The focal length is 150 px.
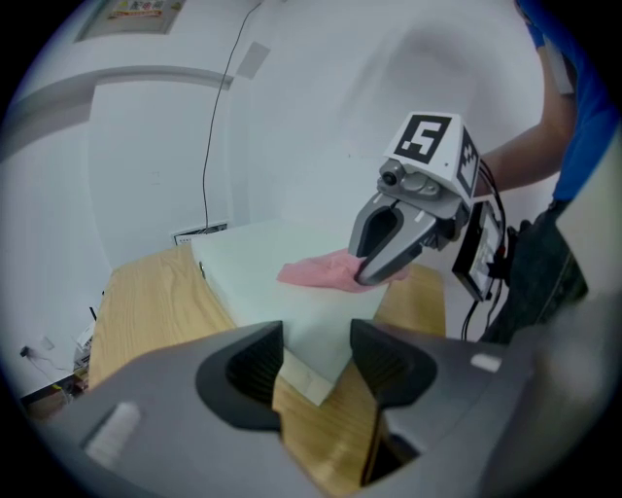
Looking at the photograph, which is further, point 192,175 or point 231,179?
point 231,179

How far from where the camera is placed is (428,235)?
11.6 centimetres

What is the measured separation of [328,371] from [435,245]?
0.192m

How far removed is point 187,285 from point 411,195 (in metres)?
0.353

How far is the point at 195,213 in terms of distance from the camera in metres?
0.607

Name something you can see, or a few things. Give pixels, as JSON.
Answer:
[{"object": "cloth", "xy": [316, 273]}]

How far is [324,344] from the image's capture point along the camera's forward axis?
0.347 ft

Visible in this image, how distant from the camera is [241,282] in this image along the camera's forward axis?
15.5 cm

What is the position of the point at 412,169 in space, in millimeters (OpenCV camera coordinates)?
(97, -77, 118)

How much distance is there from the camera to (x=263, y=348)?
0.223 feet

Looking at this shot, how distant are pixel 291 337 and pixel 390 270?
11.4 cm

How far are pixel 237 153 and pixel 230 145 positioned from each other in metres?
0.053

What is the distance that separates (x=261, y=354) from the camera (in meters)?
0.065

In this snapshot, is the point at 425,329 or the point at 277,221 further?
the point at 277,221

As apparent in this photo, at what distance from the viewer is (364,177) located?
14.15 inches

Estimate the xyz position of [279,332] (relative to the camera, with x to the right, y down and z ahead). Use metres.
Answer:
(-0.024, 0.057, 0.091)

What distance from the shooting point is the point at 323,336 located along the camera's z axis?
106 mm
